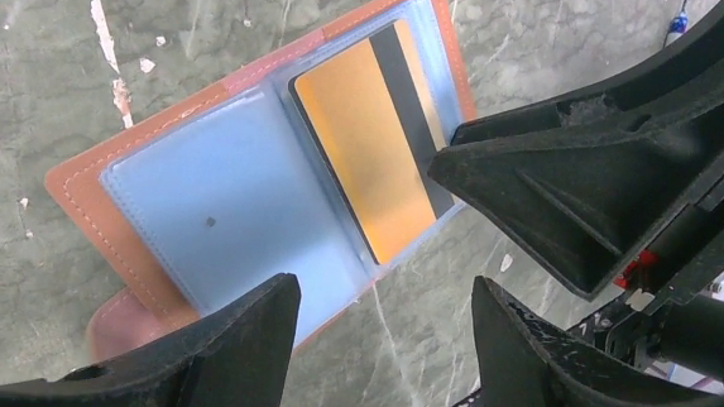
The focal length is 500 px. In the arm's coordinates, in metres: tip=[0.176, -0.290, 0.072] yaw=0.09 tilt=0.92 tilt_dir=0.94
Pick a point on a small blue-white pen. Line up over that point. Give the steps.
Small blue-white pen: at (679, 22)
Where the gripper would land: (313, 253)
Gap right in the picture: about 0.285 m
Gap up in the picture: about 0.114 m
Picture right, in the arm's axes = (cos(yaw), sin(yaw)) = (cos(0.09), sin(0.09)) = (0.996, 0.090)
Picture up, in the arm's axes = (-sin(yaw), cos(yaw)) = (-0.090, 0.996)
Move = gap right * picture right + gap up * picture up = 0.285 * (0.996, 0.090) + 0.114 * (-0.090, 0.996) = (0.274, 0.139) m
New position = tip + move = (0.176, -0.290) + (0.274, 0.139) = (0.450, -0.151) m
Distance to move = sqrt(0.274^2 + 0.139^2) = 0.307 m
Lined up already (within 0.02 m)? 0.307 >= 0.02, so no
